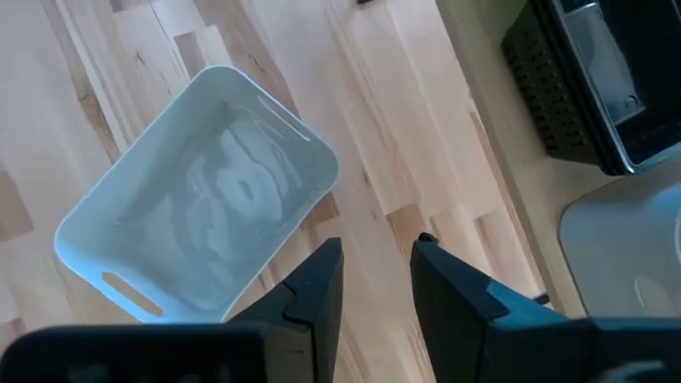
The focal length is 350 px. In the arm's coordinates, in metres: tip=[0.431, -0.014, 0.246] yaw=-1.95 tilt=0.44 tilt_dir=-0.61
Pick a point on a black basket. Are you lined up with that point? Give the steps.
Black basket: at (572, 137)
Where the gripper would land: (330, 227)
Gap right in the image ≈ 0.129 m
Gap up in the image ≈ 0.058 m
Image right, in the arm's axes = (cos(yaw), sin(yaw)) = (cos(-1.95), sin(-1.95)) = (-0.370, -0.929)
Image up, in the arm's axes = (-sin(yaw), cos(yaw)) = (0.929, -0.370)
Move = gap right × image right + gap up × image up = 0.129 × (-0.370, -0.929) + 0.058 × (0.929, -0.370) = (0.006, -0.141) m
Goal = tip + move = (0.431, -0.014) + (0.006, -0.141) = (0.437, -0.155) m
Length of the move = √(0.006² + (-0.141)²) = 0.141 m
Lined up (within 0.02 m)? 0.141 ≥ 0.02, so no
